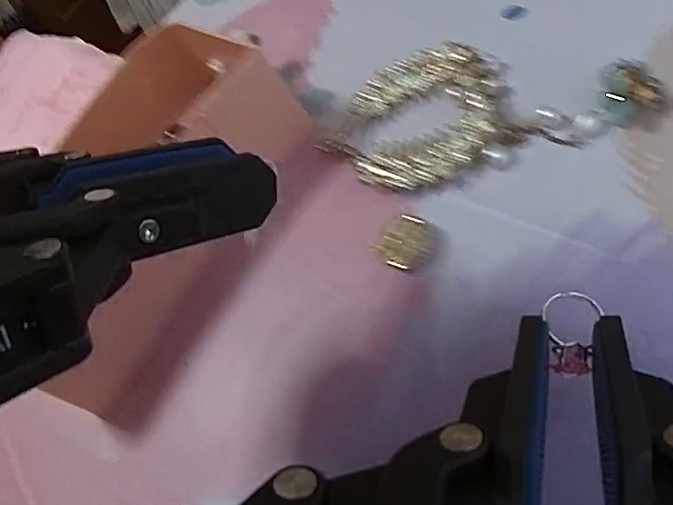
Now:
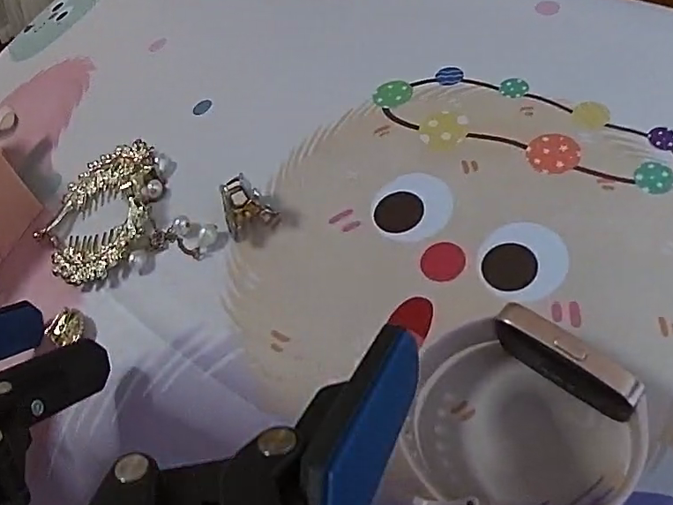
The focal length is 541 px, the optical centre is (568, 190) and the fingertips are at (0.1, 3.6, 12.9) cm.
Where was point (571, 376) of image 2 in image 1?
out of view
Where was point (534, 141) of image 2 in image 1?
out of view
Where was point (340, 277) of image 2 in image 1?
out of view
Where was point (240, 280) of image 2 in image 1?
[639, 163]
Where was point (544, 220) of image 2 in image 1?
out of view
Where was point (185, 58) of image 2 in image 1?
out of view
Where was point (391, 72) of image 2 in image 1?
out of view
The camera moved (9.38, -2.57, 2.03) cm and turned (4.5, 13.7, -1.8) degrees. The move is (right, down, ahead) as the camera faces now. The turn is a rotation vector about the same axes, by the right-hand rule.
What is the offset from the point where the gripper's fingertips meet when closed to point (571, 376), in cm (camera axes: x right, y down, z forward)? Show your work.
In image 1: out of view, so can't triangulate
Estimated depth ≈ 13.3 cm
Right of the camera ≈ 0.1 cm
Down from the camera ≈ 4.8 cm
Offset = (right, down, depth) − fingertips = (0.1, 4.8, 13.3) − (0.1, 3.6, 12.9) = (0.0, 1.2, 0.4) cm
Would closing now pinch that exact spot? maybe
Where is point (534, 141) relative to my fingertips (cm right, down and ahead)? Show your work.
In image 1: out of view, so can't triangulate
Estimated depth ≈ 20.6 cm
Right of the camera = (x − centre x) × depth ÷ focal length = (534 − 568) × 20.6 ÷ 541 = -1.3 cm
Down from the camera = (y − centre y) × depth ÷ focal length = (141 − 190) × 20.6 ÷ 541 = -1.9 cm
Offset = (right, down, depth) − fingertips = (-1.3, -1.9, 20.6) − (0.1, 3.6, 12.9) = (-1.4, -5.5, 7.7) cm
Would closing now pinch that exact spot? no
